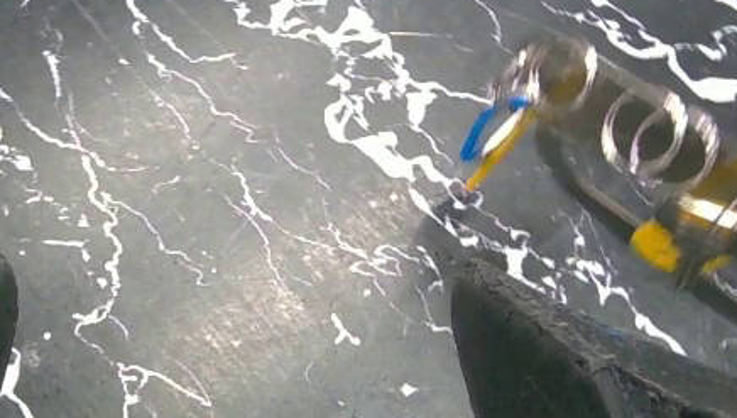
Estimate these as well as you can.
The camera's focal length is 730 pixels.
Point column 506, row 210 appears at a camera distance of 0.340 meters.
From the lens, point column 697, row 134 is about 0.198 meters away.
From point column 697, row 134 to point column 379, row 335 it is 0.156 meters.
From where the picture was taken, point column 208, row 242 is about 0.316 meters away.
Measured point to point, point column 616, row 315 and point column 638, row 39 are 0.141 meters apart.
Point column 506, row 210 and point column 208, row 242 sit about 0.133 meters from each other.
